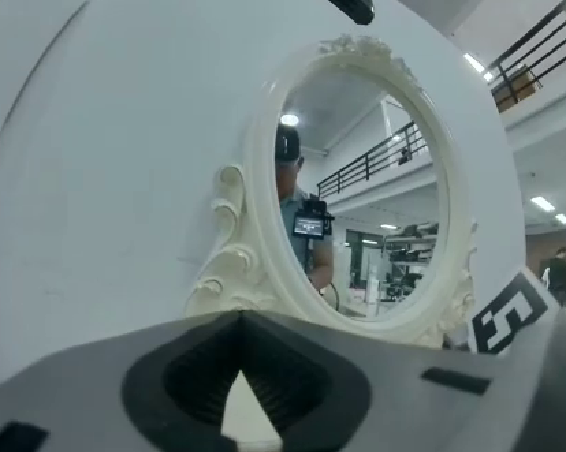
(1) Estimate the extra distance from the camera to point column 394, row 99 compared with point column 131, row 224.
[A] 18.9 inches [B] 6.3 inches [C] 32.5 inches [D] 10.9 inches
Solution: [B] 6.3 inches
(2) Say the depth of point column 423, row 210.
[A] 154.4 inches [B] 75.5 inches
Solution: [A] 154.4 inches
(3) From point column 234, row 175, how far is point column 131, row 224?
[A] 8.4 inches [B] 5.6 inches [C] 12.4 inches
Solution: [A] 8.4 inches
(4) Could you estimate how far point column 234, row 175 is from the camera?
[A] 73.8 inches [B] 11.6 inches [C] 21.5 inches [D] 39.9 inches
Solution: [B] 11.6 inches
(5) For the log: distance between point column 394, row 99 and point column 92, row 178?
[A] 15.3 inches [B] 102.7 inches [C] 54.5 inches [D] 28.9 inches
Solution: [D] 28.9 inches
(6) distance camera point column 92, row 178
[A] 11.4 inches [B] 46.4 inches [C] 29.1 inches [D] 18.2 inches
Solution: [A] 11.4 inches
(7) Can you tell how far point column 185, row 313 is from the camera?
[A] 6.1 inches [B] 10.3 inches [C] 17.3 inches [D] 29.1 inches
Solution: [B] 10.3 inches
